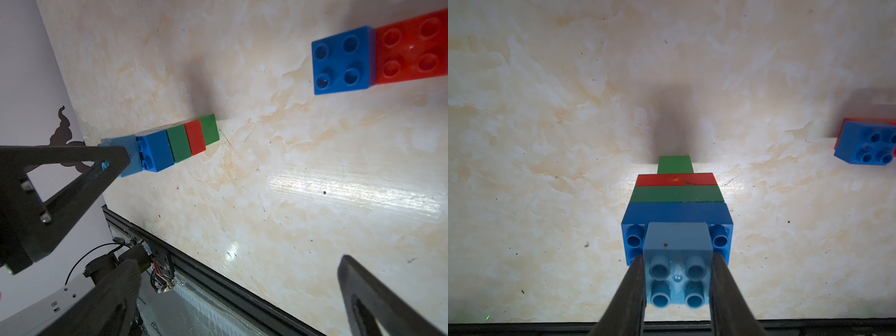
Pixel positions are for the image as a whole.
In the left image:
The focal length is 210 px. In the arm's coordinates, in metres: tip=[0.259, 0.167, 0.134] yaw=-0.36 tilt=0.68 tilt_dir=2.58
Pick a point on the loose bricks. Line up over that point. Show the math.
Loose bricks: pixel (412, 47)
Going straight down, the gripper lands at: (327, 175)
Error right in the image ≈ 0.041 m
Error up in the image ≈ 0.095 m
Image right, in the arm's axes = (cos(yaw), sin(yaw)) = (cos(-0.36), sin(-0.36)) = (0.936, -0.352)
Image up, in the arm's axes = (-sin(yaw), cos(yaw)) = (0.352, 0.936)
Move = error right × image right + error up × image up = 0.041 × (0.936, -0.352) + 0.095 × (0.352, 0.936) = (0.072, 0.074) m
Target = tip + move = (0.259, 0.167) + (0.072, 0.074) = (0.331, 0.241) m
Distance to move = √(0.072² + 0.074²) = 0.103 m
Lined up before moving (within 0.02 m)? 0.103 ≥ 0.02, so no
